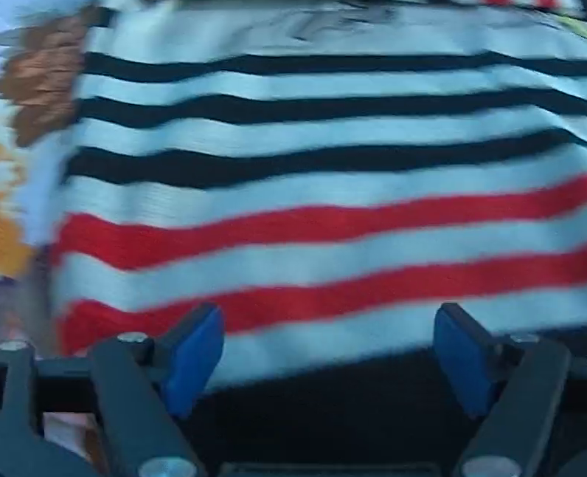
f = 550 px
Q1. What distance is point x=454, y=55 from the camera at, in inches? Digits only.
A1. 11.1

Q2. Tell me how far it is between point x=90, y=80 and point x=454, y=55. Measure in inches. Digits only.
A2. 7.6

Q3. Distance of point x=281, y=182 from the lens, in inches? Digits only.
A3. 8.7

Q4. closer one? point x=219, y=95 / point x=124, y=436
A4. point x=124, y=436

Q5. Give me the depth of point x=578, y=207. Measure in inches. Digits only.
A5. 8.5

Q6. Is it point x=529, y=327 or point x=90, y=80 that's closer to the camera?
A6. point x=529, y=327

